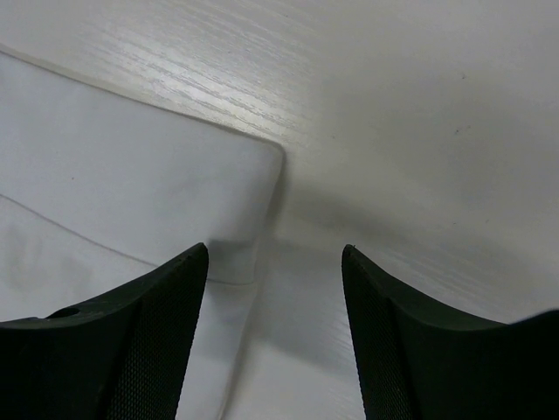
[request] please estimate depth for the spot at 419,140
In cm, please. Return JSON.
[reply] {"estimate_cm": 14.8}
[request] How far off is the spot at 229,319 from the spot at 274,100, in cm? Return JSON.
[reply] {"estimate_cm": 11.2}
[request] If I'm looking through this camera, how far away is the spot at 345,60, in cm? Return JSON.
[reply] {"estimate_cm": 14.4}
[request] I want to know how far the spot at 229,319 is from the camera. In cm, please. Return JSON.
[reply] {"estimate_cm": 17.8}
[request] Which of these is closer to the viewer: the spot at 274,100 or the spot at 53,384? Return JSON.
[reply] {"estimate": "spot at 53,384"}
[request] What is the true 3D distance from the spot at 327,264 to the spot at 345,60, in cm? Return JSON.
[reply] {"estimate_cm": 9.2}
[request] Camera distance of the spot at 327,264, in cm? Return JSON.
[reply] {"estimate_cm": 16.6}
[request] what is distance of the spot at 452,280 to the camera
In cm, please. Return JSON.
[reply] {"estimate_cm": 16.1}
